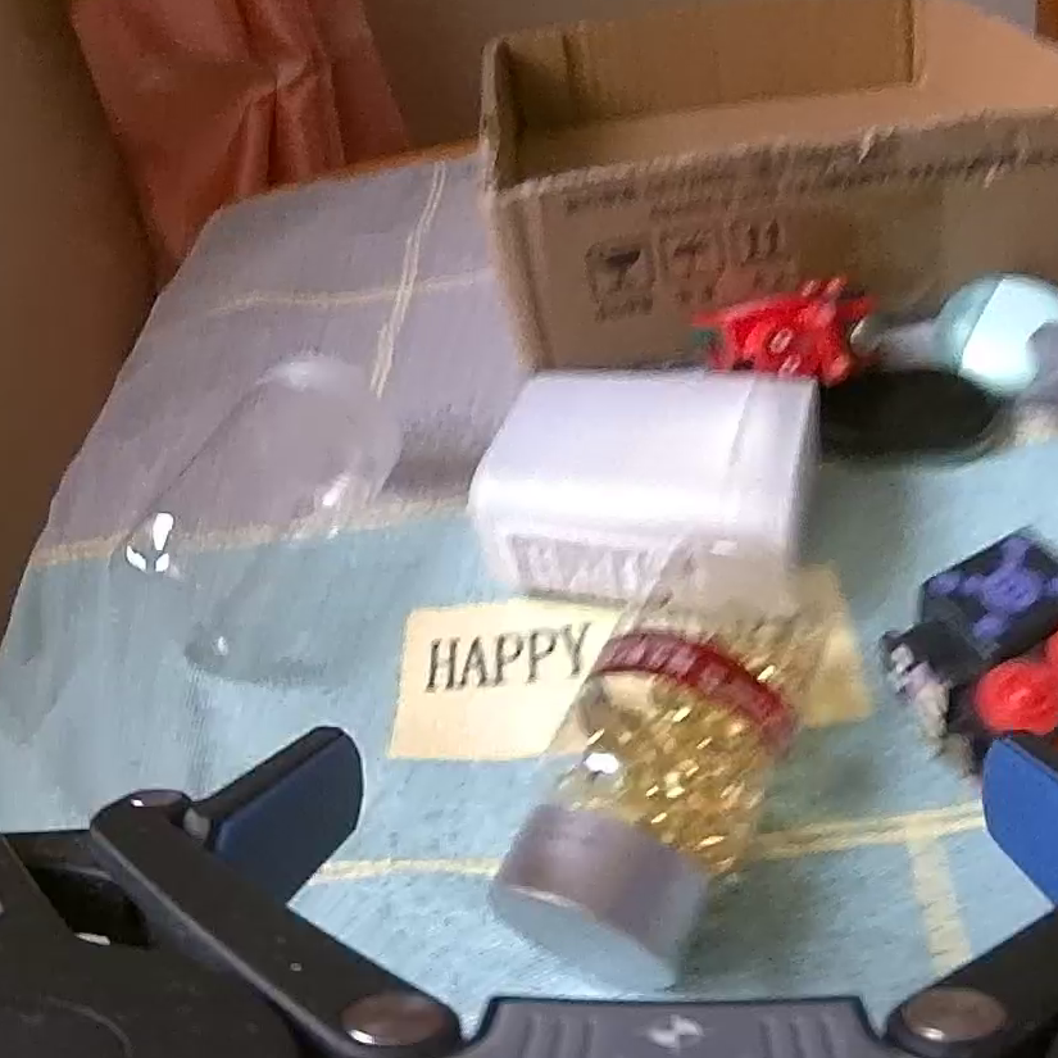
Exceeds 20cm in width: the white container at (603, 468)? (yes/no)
No.
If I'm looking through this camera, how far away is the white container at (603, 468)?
24.1cm.
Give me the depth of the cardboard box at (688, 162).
28.7cm.
